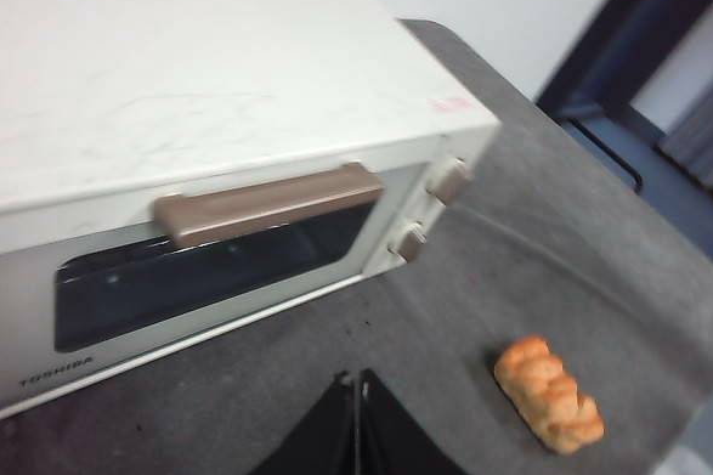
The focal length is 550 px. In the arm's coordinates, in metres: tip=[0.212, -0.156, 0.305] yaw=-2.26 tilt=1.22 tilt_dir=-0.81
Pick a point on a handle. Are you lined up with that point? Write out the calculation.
Handle: pixel (270, 202)
Spot straight below the gripper: below the image
Error right in the image ≈ -0.023 m
Error up in the image ≈ 0.159 m
Image right, in the arm's axes = (cos(yaw), sin(yaw)) = (cos(-2.26), sin(-2.26)) = (-0.636, -0.772)
Image up, in the arm's axes = (-sin(yaw), cos(yaw)) = (0.772, -0.636)
Move = error right × image right + error up × image up = -0.023 × (-0.636, -0.772) + 0.159 × (0.772, -0.636) = (0.137, -0.083) m
Target = tip + move = (0.212, -0.156) + (0.137, -0.083) = (0.349, -0.239) m
Length of the move = √(0.137² + (-0.083)²) = 0.160 m
Lined up (within 0.02 m)? 0.160 ≥ 0.02, so no
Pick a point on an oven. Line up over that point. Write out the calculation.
Oven: pixel (202, 145)
Spot straight below the gripper: below the image
Error right in the image ≈ -0.063 m
Error up in the image ≈ 0.172 m
Image right, in the arm's axes = (cos(yaw), sin(yaw)) = (cos(-2.26), sin(-2.26)) = (-0.636, -0.772)
Image up, in the arm's axes = (-sin(yaw), cos(yaw)) = (0.772, -0.636)
Move = error right × image right + error up × image up = -0.063 × (-0.636, -0.772) + 0.172 × (0.772, -0.636) = (0.173, -0.061) m
Target = tip + move = (0.212, -0.156) + (0.173, -0.061) = (0.385, -0.217) m
Length of the move = √(0.173² + (-0.061)²) = 0.183 m
Lined up to begin with (within 0.02 m)? 0.183 ≥ 0.02, so no
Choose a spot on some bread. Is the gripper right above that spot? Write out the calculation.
Bread: pixel (549, 395)
Spot straight below the gripper: below the image
Error right in the image ≈ 0.255 m
Error up in the image ≈ 0.206 m
Image right, in the arm's axes = (cos(yaw), sin(yaw)) = (cos(-2.26), sin(-2.26)) = (-0.636, -0.772)
Image up, in the arm's axes = (-sin(yaw), cos(yaw)) = (0.772, -0.636)
Move = error right × image right + error up × image up = 0.255 × (-0.636, -0.772) + 0.206 × (0.772, -0.636) = (-0.003, -0.328) m
Target = tip + move = (0.212, -0.156) + (-0.003, -0.328) = (0.209, -0.484) m
Length of the move = √((-0.003)² + (-0.328)²) = 0.328 m
Lined up (within 0.02 m)? 0.328 ≥ 0.02, so no
